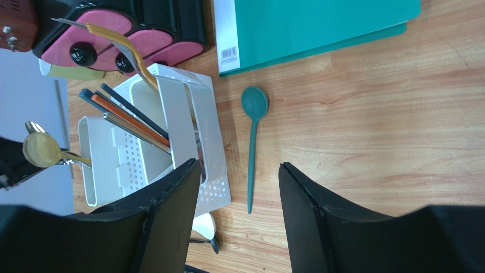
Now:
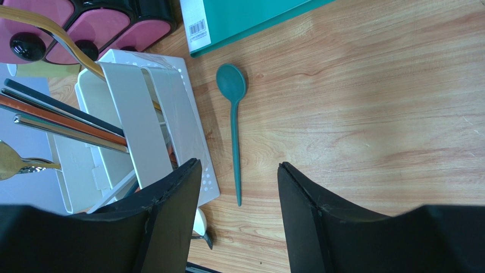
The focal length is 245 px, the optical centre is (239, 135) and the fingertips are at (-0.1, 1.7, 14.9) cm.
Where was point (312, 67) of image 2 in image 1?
[327, 97]
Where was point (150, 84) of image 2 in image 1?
[189, 97]
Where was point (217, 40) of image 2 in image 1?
[246, 66]
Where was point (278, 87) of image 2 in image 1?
[296, 110]
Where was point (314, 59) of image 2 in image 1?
[330, 91]
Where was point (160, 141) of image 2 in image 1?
[194, 147]
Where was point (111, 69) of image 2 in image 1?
[163, 82]
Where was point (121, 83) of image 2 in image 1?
[170, 94]
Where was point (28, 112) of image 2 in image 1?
[111, 110]
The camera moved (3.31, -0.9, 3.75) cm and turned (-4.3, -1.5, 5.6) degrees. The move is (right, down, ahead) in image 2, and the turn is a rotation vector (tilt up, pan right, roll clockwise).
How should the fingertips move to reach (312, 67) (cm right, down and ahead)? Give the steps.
Same point in image 1: (327, 97)
Lens distortion: small
Without the rotation = (327, 97) rotated by (4.3, 1.5, -5.6) degrees = (331, 68)
Parallax in x = 331 − 312 = 19 px
Pixels from centre = 331 − 239 = 92 px
Depth = (focal length × move right − pixels from centre × move ahead) / parallax = (245 × 3.31 − 92 × 3.75) / 19 = (810.95 − 345) / 19 = 465.95 / 19 = 24.5 cm
Right of the camera = (x − centre x) × depth / focal length = (312 − 239) × 24.5 / 245 = 7.3 cm
Down from the camera = (y − centre y) × depth / focal length = (67 − 135) × 24.5 / 245 = -6.8 cm
Offset = (right, down, depth) − fingertips = (7.3, -6.8, 24.5) − (-0.1, 1.7, 14.9) = (7.4, -8.5, 9.6) cm
Would closing now pinch that exact spot? no
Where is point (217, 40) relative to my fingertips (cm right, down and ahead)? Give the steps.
Same point in image 1: (246, 66)
Lens distortion: small
Without the rotation = (246, 66) rotated by (4.3, 1.5, -5.6) degrees = (245, 45)
Parallax in x = 245 − 217 = 28 px
Pixels from centre = 245 − 239 = 6 px
Depth = (focal length × move right − pixels from centre × move ahead) / parallax = (245 × 3.31 − 6 × 3.75) / 28 = (810.95 − 22.5) / 28 = 788.45 / 28 = 28.2 cm
Right of the camera = (x − centre x) × depth / focal length = (217 − 239) × 28.2 / 245 = -2.5 cm
Down from the camera = (y − centre y) × depth / focal length = (40 − 135) × 28.2 / 245 = -10.9 cm
Offset = (right, down, depth) − fingertips = (-2.5, -10.9, 28.2) − (-0.1, 1.7, 14.9) = (-2.4, -12.6, 13.3) cm
Would closing now pinch that exact spot? no
